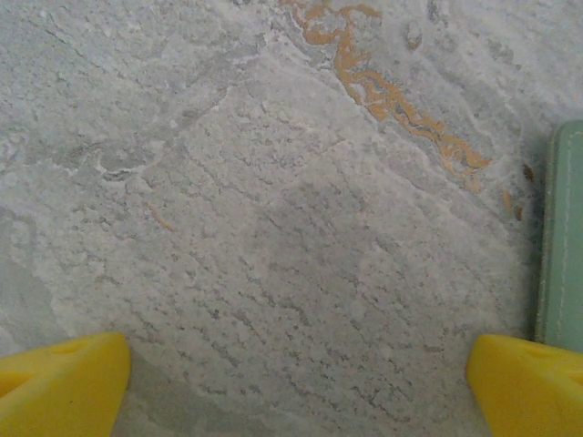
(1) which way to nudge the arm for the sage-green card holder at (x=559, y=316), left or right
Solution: Right, judging by the image.
